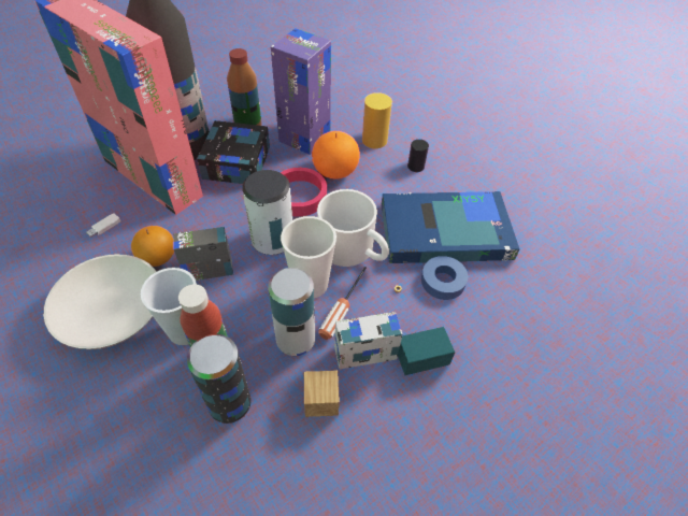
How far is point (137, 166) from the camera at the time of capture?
826 millimetres

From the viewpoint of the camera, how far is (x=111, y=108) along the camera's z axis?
74.9cm

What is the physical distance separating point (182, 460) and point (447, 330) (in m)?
0.38

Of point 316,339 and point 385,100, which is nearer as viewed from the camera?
point 316,339

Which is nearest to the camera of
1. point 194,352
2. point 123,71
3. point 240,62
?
point 194,352

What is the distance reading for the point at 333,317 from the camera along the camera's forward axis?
713 mm

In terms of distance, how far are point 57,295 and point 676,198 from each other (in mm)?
1003

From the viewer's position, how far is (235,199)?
87.2 centimetres

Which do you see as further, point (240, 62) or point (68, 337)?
point (240, 62)

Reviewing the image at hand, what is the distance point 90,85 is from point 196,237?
0.896 feet

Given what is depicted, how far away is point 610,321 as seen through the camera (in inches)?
29.32

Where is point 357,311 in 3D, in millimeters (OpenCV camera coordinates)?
(19, 76, 744)

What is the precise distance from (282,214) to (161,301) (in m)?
0.20

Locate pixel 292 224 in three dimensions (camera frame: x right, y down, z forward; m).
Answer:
(-0.069, -0.046, 0.701)

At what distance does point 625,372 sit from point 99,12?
84.5cm

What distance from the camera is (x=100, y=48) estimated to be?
65.3 centimetres

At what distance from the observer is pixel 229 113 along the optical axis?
1.01 meters

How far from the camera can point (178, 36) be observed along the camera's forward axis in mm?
763

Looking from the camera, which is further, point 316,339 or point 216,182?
point 216,182

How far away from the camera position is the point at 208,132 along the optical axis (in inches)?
36.44

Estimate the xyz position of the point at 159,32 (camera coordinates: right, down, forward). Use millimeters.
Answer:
(-263, -322, 742)

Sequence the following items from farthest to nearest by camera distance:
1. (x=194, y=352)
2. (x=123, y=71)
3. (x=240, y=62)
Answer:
(x=240, y=62)
(x=123, y=71)
(x=194, y=352)

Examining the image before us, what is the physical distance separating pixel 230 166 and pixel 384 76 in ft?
1.42
